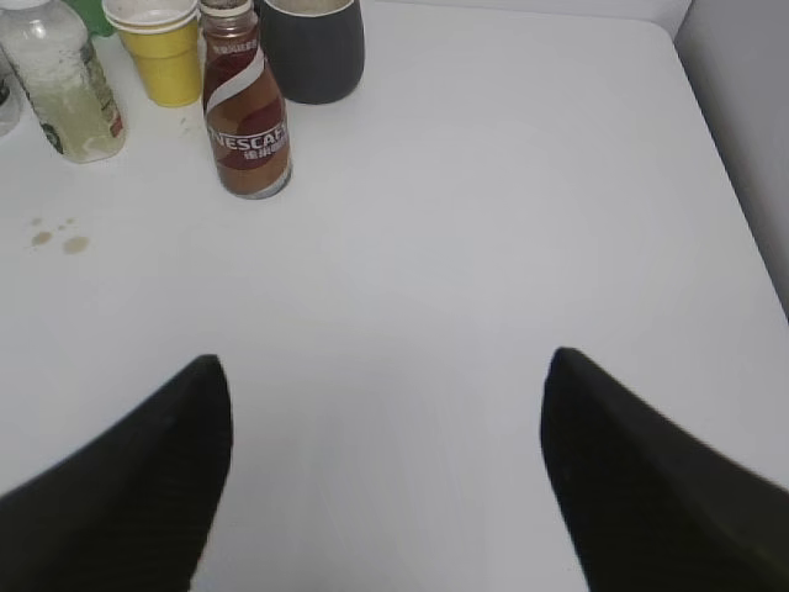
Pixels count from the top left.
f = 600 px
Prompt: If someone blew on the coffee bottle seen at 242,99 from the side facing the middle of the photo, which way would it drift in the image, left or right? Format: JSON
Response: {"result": "left"}

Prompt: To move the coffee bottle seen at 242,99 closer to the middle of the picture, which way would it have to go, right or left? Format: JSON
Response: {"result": "right"}

